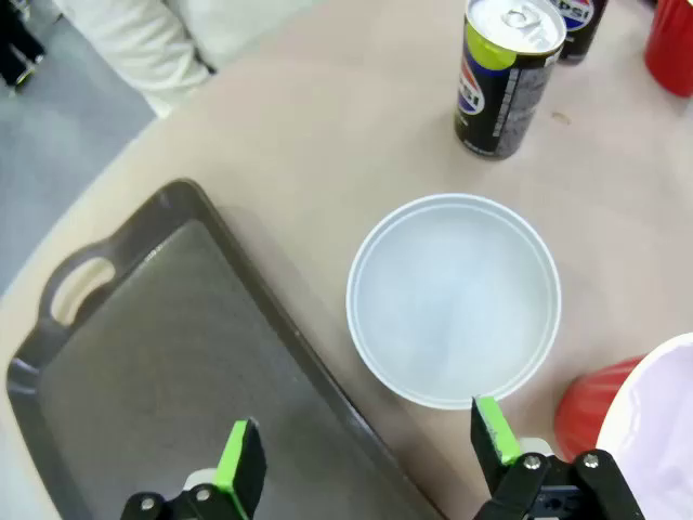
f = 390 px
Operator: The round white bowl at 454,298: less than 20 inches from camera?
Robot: yes
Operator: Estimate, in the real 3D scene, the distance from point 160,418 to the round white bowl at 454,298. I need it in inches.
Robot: approximately 8.3 inches
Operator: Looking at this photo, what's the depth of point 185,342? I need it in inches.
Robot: approximately 9.7 inches
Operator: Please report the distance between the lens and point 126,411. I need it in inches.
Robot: approximately 9.4 inches
